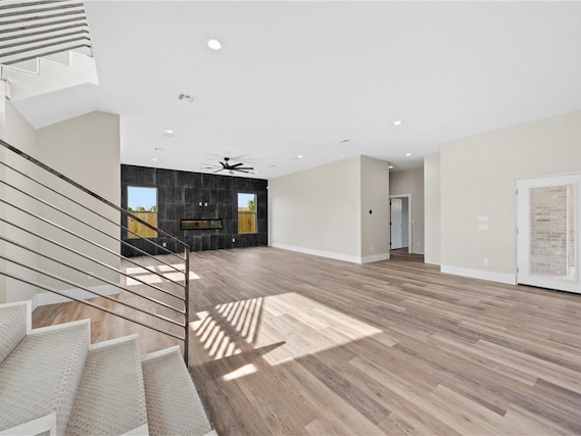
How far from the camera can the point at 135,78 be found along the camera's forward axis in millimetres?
3154

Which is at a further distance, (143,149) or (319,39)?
(143,149)

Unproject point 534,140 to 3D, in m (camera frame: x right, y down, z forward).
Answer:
(4.28, -1.36, 4.21)

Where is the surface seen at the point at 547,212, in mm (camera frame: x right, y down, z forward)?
(4428, -86, 4123)

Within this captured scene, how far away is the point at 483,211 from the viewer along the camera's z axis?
4828 mm

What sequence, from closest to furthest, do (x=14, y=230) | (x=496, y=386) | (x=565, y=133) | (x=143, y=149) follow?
(x=496, y=386) → (x=14, y=230) → (x=565, y=133) → (x=143, y=149)

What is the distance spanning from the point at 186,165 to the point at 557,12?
853 cm

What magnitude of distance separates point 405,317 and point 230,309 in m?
2.29

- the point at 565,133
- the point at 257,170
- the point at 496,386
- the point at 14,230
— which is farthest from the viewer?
the point at 257,170

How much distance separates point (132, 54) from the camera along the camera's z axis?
2707 millimetres

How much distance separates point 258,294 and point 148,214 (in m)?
6.58

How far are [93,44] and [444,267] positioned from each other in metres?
6.73

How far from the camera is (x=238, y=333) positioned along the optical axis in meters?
2.72

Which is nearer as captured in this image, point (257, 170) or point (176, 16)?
point (176, 16)

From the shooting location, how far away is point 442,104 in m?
3.69

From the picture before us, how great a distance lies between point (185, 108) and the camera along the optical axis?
13.1 ft

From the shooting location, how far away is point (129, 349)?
187cm

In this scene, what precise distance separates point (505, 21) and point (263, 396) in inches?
145

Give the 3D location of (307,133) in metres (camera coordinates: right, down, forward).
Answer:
(0.37, -1.75, 5.11)

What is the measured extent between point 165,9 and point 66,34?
1520 mm

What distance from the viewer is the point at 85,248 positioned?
12.7 ft

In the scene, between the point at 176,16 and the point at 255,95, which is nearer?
the point at 176,16

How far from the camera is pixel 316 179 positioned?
8361mm
